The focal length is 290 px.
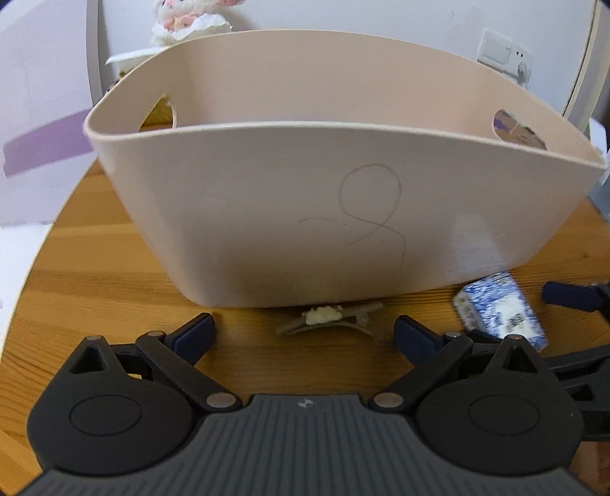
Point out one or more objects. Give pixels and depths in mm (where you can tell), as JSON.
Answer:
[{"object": "blue-and-white floral tissue pack", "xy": [499, 314], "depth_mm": 140}, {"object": "lilac panel", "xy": [51, 142]}, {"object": "large beige plastic bin", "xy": [305, 213], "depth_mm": 90}, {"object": "beige hair clip", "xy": [327, 320], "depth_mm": 142}]

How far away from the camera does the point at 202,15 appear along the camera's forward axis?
0.296 metres

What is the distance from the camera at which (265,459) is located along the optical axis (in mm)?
42

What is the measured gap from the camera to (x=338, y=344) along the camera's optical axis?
0.151m

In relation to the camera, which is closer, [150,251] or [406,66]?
[150,251]

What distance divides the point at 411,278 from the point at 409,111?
8.20 inches

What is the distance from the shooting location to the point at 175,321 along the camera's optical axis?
154mm

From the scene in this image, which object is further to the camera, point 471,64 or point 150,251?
point 471,64

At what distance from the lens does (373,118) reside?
0.872ft

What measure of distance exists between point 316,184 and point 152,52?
1.118ft

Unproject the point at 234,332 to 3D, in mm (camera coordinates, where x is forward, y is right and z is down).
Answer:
(153, -41, 47)

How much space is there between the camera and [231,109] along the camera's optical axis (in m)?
0.237

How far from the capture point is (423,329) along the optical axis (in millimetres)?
114

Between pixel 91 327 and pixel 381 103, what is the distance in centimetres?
31.5

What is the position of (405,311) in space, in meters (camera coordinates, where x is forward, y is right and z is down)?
(0.165, 0.061, 0.039)

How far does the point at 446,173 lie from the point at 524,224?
0.255 ft

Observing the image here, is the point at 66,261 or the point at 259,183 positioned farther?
the point at 66,261

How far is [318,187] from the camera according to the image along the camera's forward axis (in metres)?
0.081
